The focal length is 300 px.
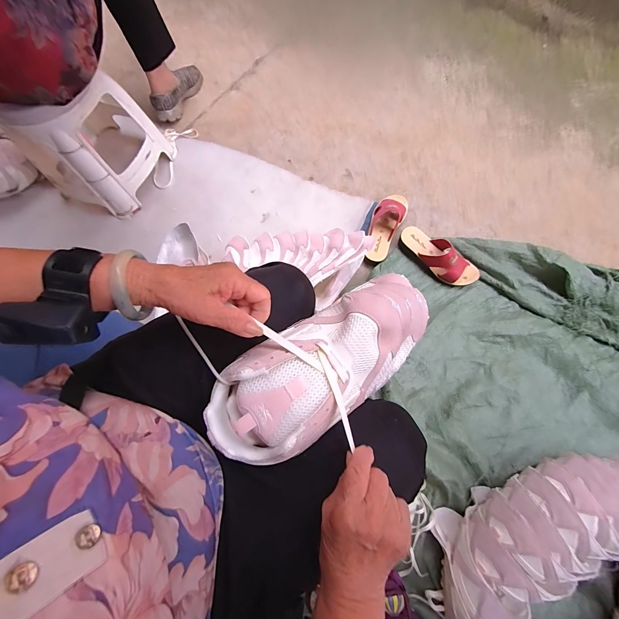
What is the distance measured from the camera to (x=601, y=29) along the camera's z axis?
106.8 cm

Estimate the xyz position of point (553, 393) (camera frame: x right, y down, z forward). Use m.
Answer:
(0.588, 0.203, 0.721)

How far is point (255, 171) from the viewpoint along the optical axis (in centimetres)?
92.1

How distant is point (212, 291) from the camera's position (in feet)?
0.896

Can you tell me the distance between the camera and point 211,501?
0.306m

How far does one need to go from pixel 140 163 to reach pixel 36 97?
257mm

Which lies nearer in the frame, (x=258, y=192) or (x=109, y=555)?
(x=109, y=555)

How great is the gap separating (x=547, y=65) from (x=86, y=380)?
158.3 centimetres

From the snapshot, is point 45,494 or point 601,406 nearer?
point 45,494

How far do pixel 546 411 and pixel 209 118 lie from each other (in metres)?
1.280

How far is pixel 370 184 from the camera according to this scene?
906 mm

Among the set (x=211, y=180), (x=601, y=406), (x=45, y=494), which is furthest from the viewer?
(x=211, y=180)

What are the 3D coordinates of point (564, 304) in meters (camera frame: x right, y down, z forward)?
(0.654, -0.012, 0.765)

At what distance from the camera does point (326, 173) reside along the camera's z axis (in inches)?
36.33

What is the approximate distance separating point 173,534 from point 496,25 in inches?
66.35

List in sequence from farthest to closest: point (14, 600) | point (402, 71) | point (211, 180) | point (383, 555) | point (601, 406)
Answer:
point (402, 71) → point (211, 180) → point (601, 406) → point (383, 555) → point (14, 600)

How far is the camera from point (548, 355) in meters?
0.740

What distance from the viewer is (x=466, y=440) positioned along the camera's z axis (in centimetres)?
68.0

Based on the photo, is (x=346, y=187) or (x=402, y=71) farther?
(x=402, y=71)

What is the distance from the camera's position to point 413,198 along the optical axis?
89.0cm

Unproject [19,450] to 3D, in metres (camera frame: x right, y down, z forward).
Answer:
(-0.178, 0.087, 0.183)

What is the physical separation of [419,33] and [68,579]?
1.540 metres

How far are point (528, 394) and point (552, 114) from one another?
0.916 m
